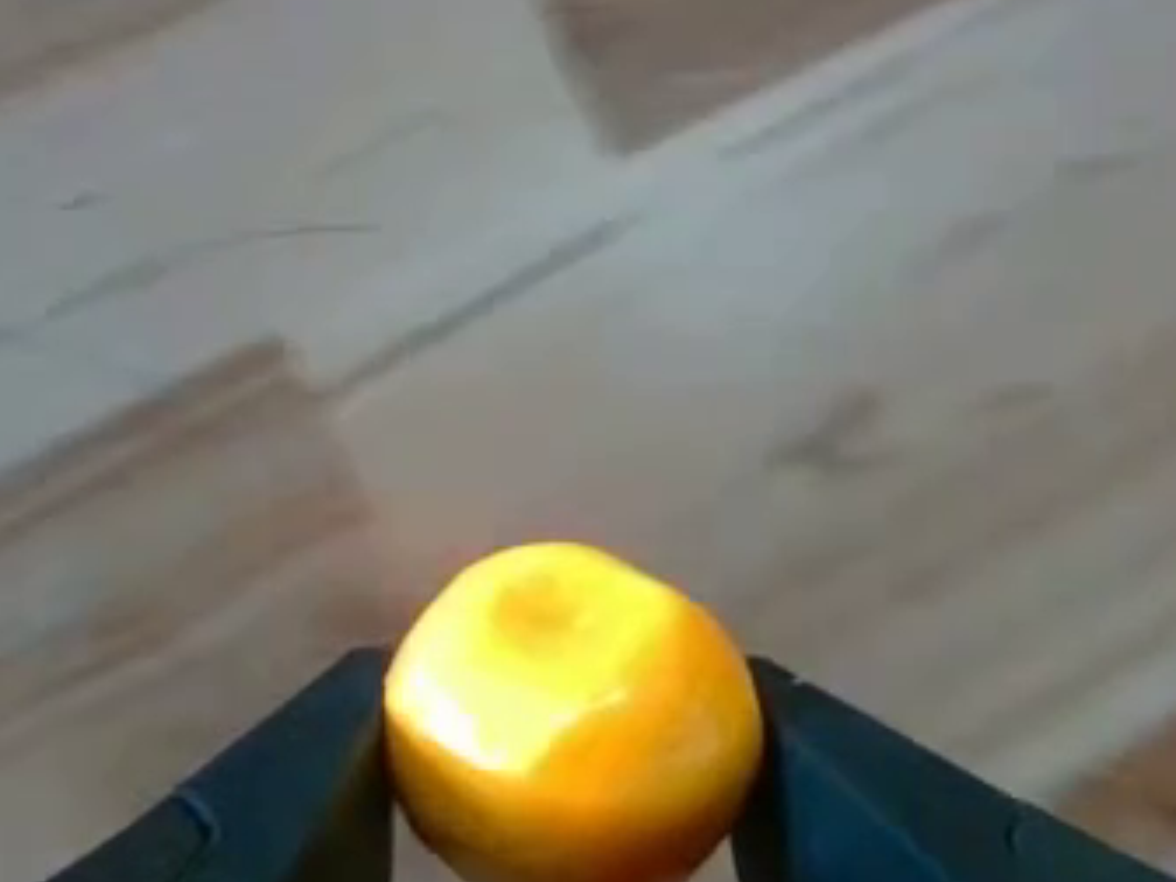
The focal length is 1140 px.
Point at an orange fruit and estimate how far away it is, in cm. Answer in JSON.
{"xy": [572, 729], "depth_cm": 8.6}
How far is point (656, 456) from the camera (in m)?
0.125
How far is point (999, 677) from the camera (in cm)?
13.4
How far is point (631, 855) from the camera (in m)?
0.087
